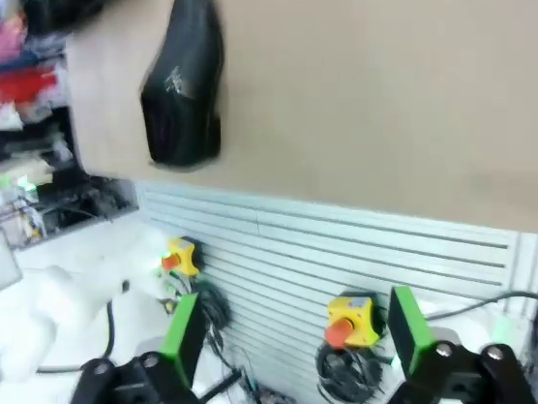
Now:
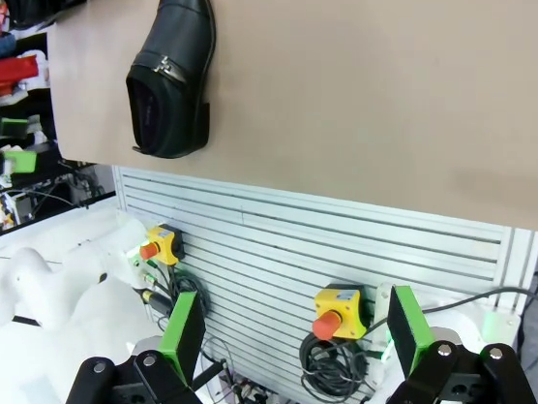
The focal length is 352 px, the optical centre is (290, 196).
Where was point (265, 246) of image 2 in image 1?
[280, 256]
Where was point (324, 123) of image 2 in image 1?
[325, 134]
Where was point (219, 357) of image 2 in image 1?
[238, 365]
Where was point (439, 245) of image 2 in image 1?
[447, 251]
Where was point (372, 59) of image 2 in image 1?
[366, 71]
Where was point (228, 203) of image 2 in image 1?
[245, 215]
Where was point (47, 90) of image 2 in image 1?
[70, 107]
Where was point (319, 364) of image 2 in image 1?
[335, 371]
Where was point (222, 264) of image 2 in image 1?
[240, 274]
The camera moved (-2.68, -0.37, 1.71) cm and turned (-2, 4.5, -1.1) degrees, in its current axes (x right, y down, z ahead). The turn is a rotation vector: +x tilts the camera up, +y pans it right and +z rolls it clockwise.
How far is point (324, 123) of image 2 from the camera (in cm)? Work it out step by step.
Match in image 1: (325, 134)
Lens distortion: small
Without the rotation = (325, 134) rotated by (2, -4.5, 1.1) degrees = (299, 122)
Disparity in x = 299 - 324 = -25 px
Pixels from centre = 299 - 290 = 9 px
Depth = (focal length * move right - pixels from centre * move ahead) / disparity = (352 * (-2.68) - 9 * 1.71) / (-25) = (-943.36 - 15.39) / (-25) = -958.75 / (-25) = 38.4 cm
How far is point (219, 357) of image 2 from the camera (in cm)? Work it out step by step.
Match in image 1: (238, 365)
Lens distortion: too large to triangulate
Estimated depth ~ 94.1 cm
